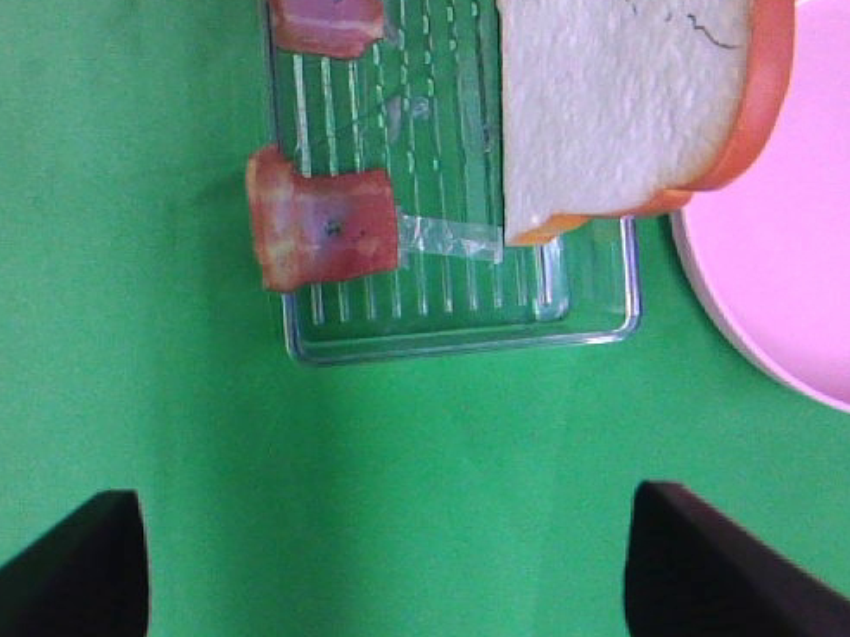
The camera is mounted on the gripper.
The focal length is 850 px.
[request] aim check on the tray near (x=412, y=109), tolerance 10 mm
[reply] No
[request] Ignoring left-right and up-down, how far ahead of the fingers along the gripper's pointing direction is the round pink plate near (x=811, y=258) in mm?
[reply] Around 269 mm to go.
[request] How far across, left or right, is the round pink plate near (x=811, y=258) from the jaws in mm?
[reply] For the round pink plate near (x=811, y=258): 197 mm right.
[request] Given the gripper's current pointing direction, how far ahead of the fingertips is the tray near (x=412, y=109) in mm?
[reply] Around 261 mm forward.
